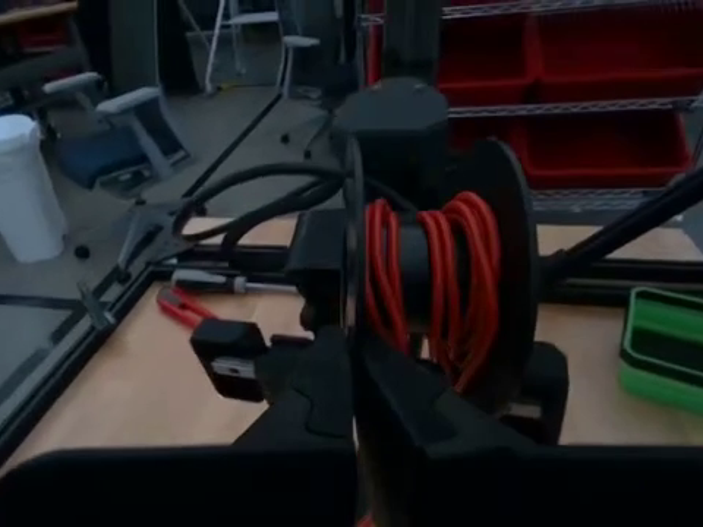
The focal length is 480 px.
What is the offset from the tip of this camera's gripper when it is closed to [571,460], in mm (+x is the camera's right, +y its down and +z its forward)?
(15, -5, -73)

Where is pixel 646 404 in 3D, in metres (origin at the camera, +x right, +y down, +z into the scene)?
(0.264, 0.127, 0.444)

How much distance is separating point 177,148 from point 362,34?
2.917 ft

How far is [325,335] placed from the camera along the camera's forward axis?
0.097 m

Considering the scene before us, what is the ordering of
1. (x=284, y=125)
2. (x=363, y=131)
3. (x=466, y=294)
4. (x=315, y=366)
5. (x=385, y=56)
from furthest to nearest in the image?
(x=284, y=125)
(x=385, y=56)
(x=363, y=131)
(x=466, y=294)
(x=315, y=366)

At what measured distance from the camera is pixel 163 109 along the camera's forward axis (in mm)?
1849

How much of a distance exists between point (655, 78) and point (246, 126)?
282.0cm

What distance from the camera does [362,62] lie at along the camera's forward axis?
181.3 cm

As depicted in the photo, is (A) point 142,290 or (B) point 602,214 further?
(B) point 602,214

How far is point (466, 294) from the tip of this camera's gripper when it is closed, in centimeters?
3.2

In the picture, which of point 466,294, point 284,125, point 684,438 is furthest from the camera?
point 284,125

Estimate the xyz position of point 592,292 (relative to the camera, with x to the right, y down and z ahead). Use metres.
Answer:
(0.270, 0.032, 0.555)

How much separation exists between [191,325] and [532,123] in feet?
5.457

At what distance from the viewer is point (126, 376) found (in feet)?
1.643

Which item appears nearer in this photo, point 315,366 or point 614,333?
point 315,366

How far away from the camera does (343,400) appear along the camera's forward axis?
69 millimetres

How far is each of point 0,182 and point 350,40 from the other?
2.129 meters

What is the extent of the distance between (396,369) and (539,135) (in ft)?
6.433

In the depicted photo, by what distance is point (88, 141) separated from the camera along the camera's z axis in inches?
79.66

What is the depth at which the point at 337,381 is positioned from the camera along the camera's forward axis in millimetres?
76

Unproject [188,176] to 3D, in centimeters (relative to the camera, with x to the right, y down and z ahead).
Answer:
(-104.0, -55.3, 293.7)

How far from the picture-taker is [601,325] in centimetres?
53.1

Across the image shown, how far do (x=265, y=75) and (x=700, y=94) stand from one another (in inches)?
157.60

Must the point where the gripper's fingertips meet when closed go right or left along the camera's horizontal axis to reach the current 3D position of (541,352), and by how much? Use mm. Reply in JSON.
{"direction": "right", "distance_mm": 76}

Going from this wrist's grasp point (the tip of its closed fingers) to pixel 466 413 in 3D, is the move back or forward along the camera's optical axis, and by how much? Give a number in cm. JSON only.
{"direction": "back", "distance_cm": 4.3}

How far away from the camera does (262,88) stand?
4.642 meters

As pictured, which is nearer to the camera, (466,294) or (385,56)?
(466,294)
